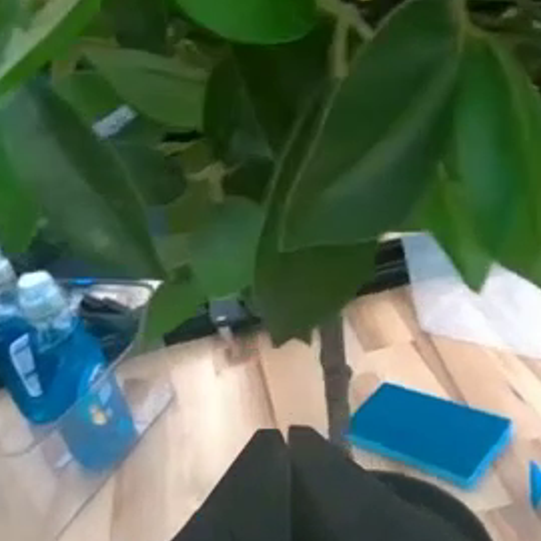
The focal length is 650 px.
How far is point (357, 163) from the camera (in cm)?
10.7
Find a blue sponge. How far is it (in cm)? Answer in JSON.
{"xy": [435, 433], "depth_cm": 46.5}
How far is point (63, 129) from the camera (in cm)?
11.1
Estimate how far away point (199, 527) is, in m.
0.069
